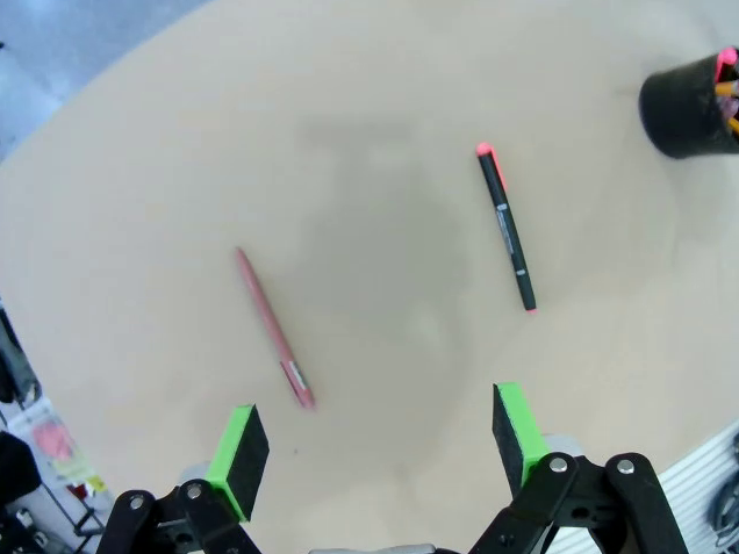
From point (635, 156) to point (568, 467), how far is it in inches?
12.02

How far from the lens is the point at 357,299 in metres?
0.323

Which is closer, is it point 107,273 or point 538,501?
point 538,501

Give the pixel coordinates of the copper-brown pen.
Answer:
(273, 331)

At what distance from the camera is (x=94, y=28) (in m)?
1.143

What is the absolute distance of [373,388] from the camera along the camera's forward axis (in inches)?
13.26

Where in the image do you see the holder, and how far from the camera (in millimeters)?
[690,110], 227 millimeters

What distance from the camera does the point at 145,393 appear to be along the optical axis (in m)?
0.342

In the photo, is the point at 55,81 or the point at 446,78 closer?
the point at 446,78

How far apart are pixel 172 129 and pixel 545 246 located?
31.2 cm

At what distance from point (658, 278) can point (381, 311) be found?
25.0 cm

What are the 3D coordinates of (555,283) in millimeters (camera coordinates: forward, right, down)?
(318, 150, 5)

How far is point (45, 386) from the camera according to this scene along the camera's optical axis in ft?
1.136

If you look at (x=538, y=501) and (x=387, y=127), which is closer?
(x=538, y=501)

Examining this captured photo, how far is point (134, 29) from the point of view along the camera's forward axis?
3.773ft

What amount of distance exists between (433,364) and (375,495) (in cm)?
14.4

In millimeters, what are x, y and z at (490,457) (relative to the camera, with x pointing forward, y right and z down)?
(348, 110, 163)

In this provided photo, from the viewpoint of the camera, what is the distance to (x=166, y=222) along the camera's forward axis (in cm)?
31.4

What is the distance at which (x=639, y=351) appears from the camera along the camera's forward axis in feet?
1.076

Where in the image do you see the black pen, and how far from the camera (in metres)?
(507, 225), 0.302 metres
